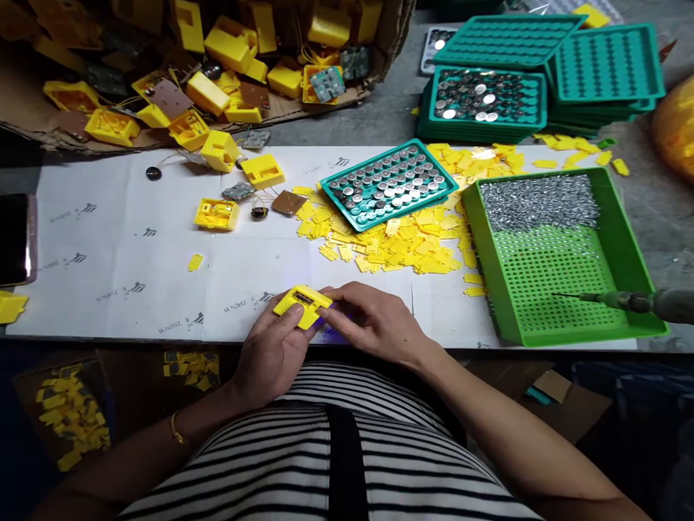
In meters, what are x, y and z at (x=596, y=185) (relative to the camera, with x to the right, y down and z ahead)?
(0.281, -0.113, 0.321)

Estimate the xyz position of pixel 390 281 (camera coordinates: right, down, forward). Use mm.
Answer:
(50, 34, 304)

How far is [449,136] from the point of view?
318mm

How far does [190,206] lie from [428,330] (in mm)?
365

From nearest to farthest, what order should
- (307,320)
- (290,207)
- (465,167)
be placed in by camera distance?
(307,320), (290,207), (465,167)

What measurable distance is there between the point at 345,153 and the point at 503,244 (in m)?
0.247

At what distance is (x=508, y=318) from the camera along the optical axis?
0.943 feet

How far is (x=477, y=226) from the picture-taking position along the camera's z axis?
0.996ft

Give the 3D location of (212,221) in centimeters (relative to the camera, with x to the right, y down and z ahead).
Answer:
(-17.2, -6.6, 28.0)

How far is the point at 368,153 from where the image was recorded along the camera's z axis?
1.051 ft

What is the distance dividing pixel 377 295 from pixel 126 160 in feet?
1.314

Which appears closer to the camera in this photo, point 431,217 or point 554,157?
point 431,217

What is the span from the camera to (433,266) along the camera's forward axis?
0.308 meters

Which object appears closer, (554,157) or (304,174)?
(304,174)

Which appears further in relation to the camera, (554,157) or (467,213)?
(554,157)

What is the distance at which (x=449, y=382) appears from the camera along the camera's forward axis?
0.762ft

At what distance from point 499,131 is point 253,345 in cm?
41.4

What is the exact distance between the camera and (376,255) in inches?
11.80

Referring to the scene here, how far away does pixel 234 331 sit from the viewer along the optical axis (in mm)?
274

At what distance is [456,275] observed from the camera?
0.314 m

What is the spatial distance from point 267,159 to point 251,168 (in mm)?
25

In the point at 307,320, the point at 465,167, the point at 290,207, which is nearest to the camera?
the point at 307,320

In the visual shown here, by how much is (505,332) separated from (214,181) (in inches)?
16.87
